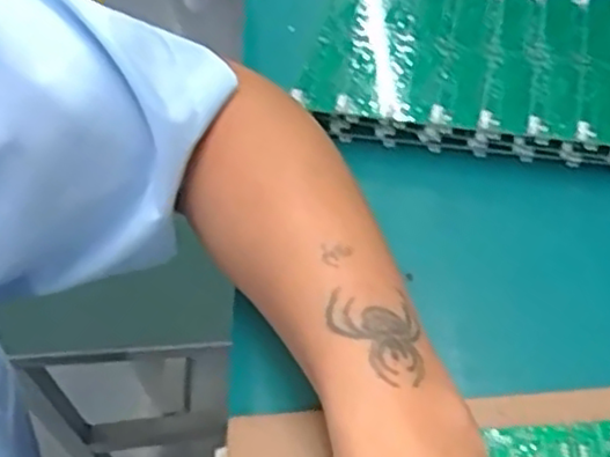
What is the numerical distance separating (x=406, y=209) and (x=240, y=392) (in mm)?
162

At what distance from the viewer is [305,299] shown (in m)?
0.314

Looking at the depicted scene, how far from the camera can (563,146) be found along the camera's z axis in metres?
0.426

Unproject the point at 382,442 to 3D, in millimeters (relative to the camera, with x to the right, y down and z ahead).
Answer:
(27, 75, 257)

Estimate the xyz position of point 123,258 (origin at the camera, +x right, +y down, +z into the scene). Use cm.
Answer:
(-8.3, 1.6, 38.0)

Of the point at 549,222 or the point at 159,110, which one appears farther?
the point at 549,222

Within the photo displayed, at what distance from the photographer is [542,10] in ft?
1.621

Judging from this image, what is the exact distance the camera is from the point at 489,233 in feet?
1.483

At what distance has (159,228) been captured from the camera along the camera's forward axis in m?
0.374

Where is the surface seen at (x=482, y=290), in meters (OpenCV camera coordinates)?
(0.109, 0.038, 0.449)

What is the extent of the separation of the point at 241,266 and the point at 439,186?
0.160 meters

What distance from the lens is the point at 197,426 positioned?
41.64 inches

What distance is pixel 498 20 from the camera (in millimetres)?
495

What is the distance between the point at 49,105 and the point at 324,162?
0.394 feet

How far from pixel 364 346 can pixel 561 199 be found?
21.6 cm

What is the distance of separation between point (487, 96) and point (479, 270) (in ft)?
0.342

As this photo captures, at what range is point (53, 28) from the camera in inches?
13.48

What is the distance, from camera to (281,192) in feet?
1.132

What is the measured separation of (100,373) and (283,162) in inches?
41.59
